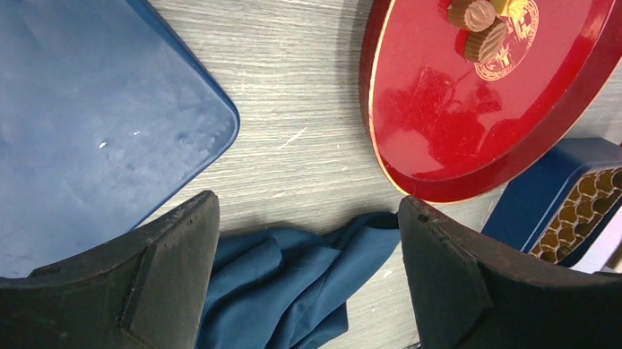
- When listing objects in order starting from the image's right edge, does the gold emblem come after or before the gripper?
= before
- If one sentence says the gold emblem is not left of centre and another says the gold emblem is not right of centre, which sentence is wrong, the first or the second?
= the second
